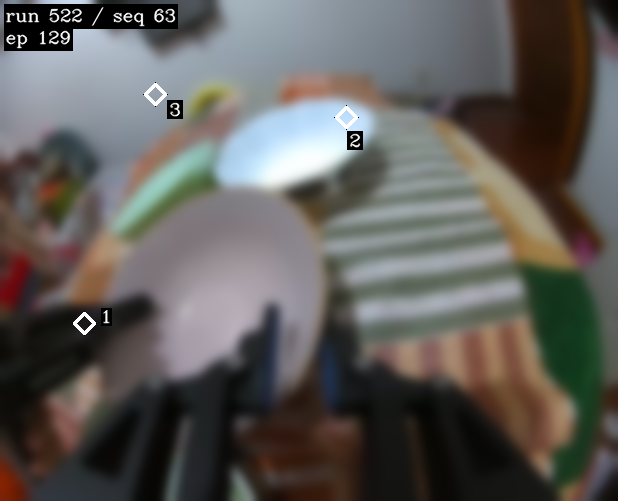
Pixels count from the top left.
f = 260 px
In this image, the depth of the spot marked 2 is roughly 215 millimeters.
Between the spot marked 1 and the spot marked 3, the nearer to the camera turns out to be the spot marked 1.
